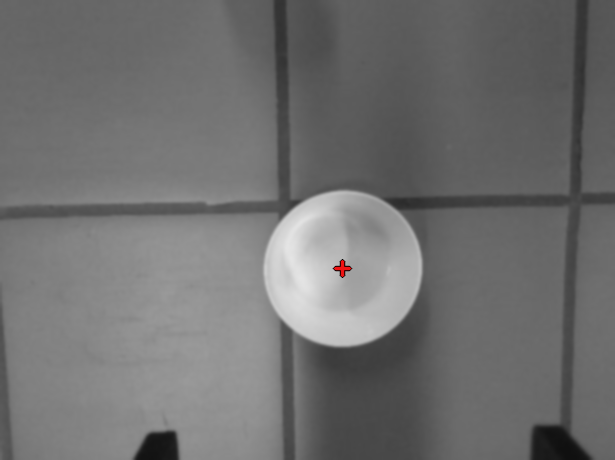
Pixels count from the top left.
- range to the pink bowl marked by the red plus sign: 479 millimeters
